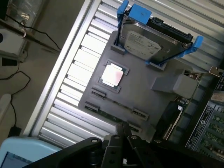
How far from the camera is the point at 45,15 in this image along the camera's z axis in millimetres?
1142

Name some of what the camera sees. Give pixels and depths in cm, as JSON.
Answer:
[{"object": "ram", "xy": [107, 114], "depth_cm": 32.7}, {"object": "processor chip", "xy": [113, 75], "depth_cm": 31.8}, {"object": "grey holder tray", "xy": [140, 91], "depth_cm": 33.3}, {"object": "hard drive", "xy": [150, 42], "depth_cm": 21.8}]

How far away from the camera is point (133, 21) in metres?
0.188

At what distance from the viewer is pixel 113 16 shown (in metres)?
0.339

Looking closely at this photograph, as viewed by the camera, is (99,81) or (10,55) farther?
(10,55)

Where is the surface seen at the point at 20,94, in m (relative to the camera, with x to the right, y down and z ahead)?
(-0.801, 0.080, 1.192)

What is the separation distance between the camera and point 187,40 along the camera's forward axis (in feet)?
0.600

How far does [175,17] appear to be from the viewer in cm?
33.8

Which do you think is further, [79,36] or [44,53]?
[44,53]

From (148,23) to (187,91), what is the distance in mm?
110

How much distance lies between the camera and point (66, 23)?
1.140 meters

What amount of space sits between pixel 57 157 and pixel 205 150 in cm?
33.0

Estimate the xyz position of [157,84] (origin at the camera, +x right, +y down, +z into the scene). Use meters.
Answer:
(0.100, -0.001, 0.296)

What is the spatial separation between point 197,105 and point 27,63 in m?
1.290

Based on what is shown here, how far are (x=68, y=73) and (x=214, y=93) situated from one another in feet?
1.142

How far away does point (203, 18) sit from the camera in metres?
0.336

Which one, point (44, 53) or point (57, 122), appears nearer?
point (57, 122)

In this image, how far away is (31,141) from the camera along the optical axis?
0.998 feet
